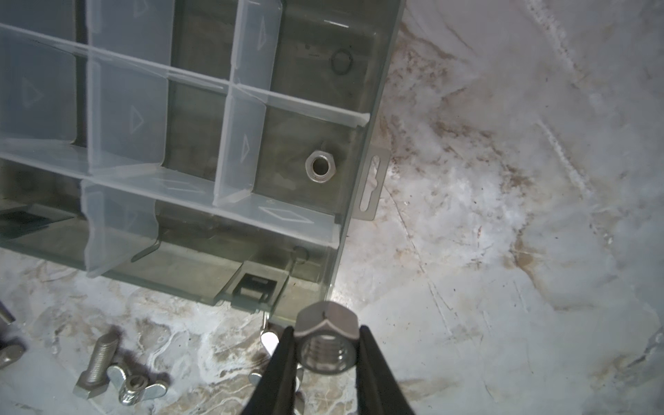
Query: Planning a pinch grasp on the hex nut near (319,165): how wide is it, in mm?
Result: Around 22 mm.
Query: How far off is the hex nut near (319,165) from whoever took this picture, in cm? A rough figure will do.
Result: Around 18 cm.
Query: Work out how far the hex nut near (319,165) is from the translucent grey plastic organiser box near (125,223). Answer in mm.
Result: Around 139 mm.
